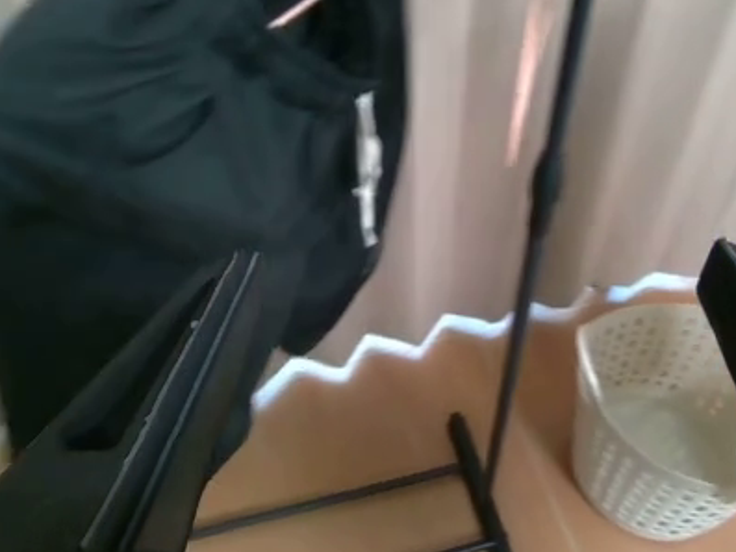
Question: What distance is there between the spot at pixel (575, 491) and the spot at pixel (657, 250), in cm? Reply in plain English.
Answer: It's about 61.7 centimetres.

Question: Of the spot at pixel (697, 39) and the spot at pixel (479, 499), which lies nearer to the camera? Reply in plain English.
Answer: The spot at pixel (697, 39) sits closer.

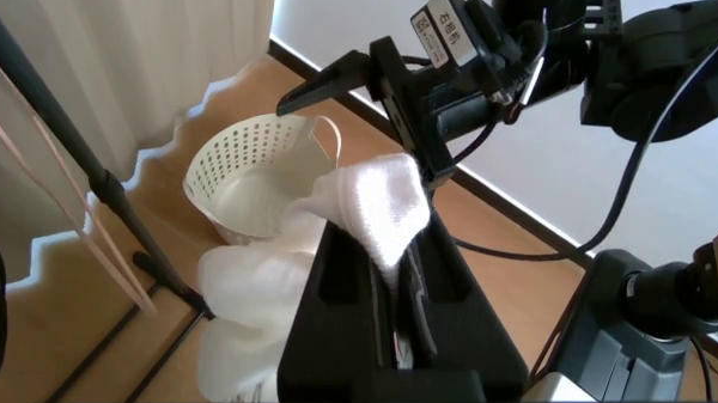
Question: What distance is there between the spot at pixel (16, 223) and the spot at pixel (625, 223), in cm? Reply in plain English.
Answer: It's about 184.9 centimetres.

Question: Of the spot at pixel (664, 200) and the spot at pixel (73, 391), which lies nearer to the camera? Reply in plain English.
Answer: The spot at pixel (73, 391) sits closer.

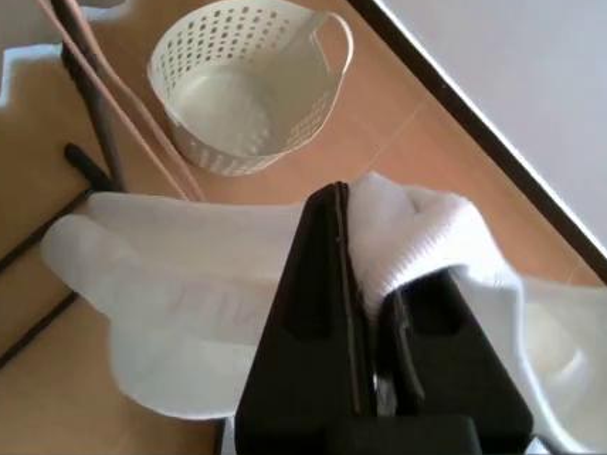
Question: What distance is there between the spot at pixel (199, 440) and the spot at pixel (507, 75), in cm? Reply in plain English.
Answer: It's about 130.4 centimetres.

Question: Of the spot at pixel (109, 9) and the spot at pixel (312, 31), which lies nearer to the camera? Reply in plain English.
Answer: The spot at pixel (312, 31) sits closer.

